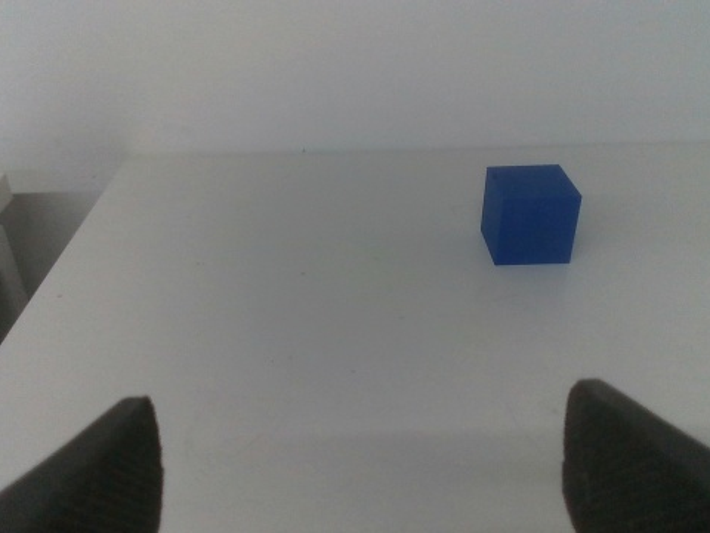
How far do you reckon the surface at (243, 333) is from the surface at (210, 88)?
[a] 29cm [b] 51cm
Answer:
a
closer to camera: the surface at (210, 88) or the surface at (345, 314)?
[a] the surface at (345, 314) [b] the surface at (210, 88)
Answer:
a
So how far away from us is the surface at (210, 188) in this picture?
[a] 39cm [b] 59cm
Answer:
b
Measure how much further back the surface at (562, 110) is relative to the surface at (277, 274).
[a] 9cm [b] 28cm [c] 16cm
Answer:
c
